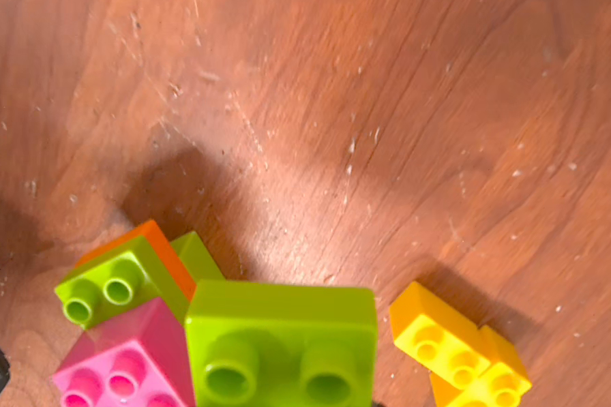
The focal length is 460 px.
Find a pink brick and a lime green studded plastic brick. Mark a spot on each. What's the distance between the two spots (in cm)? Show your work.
Pink brick: pixel (123, 382), depth ≈ 13.1 cm
Lime green studded plastic brick: pixel (118, 279), depth ≈ 13.6 cm
Difference across the image ≈ 2.6 cm
Depth difference = 13.6 - 13.1 = 0.5 cm
Distance = sqrt(difference across the image^2 + depth difference^2) = sqrt(2.6^2 + 0.5^2) = 2.6 cm
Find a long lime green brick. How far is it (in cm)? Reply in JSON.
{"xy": [282, 345], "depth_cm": 7.5}
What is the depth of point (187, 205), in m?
0.171
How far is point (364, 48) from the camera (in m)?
0.146
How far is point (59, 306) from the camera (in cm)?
19.5
